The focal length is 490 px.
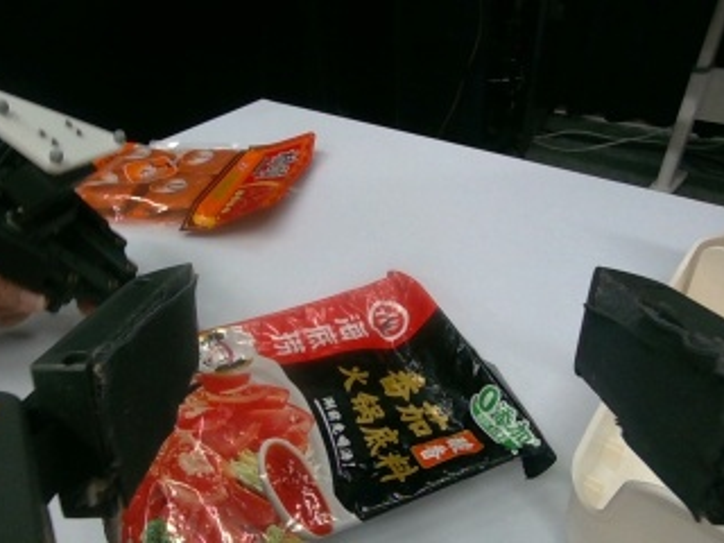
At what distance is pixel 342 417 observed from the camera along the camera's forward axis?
0.254 metres

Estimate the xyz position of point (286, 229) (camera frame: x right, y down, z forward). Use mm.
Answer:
(-69, -38, 443)

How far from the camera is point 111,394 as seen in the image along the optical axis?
0.211 feet

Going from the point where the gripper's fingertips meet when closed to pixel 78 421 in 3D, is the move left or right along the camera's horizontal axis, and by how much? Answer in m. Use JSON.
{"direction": "left", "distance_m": 0.041}

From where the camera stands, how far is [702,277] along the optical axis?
296 millimetres

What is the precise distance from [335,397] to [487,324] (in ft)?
0.404

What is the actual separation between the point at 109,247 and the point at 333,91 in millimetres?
1473

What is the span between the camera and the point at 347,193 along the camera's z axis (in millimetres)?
489

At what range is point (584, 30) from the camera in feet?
6.540

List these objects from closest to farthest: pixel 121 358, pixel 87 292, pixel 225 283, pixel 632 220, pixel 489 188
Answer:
pixel 121 358 → pixel 87 292 → pixel 225 283 → pixel 632 220 → pixel 489 188

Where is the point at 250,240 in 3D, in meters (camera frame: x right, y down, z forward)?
(-0.100, -0.027, 0.433)

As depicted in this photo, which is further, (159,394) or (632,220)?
(632,220)

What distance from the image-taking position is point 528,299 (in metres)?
0.350

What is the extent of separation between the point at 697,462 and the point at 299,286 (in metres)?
0.321

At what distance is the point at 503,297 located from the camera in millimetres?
353

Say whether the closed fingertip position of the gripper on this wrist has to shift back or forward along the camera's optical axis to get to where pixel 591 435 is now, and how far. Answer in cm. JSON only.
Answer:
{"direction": "forward", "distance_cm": 9.3}

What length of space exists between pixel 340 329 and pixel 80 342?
0.799 feet

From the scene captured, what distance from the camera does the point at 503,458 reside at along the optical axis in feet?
0.748

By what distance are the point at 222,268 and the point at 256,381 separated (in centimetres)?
16.3

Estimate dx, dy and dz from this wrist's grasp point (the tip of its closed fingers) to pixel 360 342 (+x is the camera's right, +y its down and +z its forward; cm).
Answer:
(-0.4, 3.7, 18.8)

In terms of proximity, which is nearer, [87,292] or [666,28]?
[87,292]

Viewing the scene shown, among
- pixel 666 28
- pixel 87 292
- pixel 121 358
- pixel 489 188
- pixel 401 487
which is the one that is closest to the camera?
pixel 121 358

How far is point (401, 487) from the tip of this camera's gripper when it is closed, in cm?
14.1

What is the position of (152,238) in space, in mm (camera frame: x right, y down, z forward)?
(-193, -30, 445)

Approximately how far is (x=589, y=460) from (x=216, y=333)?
20.7 cm

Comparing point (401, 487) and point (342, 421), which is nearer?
point (401, 487)

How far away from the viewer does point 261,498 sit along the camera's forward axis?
0.211 meters
